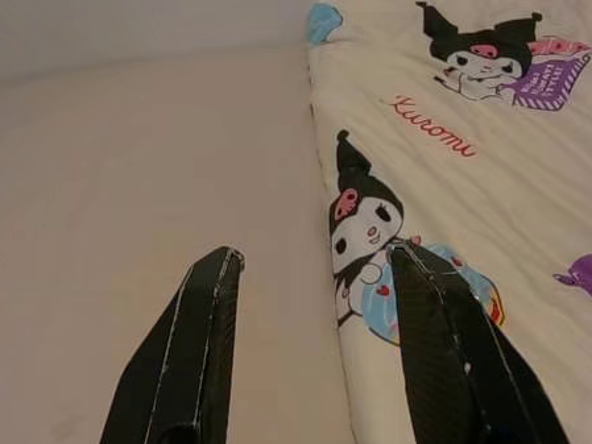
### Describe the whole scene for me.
A cream cloth with cartoon figures in black hoods, red lettering and a few colourful prints covers the right part of the view. The left part is a smooth, plain, pale surface with nothing on it. Two black gripper fingers with worn edges come in from the bottom.

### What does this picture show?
Two dark gripper fingers reach over a plain pale surface and a cream fabric printed with cartoon characters.

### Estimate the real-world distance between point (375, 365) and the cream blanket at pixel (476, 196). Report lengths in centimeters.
25.1

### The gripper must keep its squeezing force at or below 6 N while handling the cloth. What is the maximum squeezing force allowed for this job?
The squeezing force may be at most 6 N.

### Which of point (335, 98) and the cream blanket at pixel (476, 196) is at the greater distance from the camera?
point (335, 98)

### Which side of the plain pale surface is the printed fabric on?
On its right side

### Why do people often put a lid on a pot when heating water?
A lid traps heat and steam, so the water boils sooner.

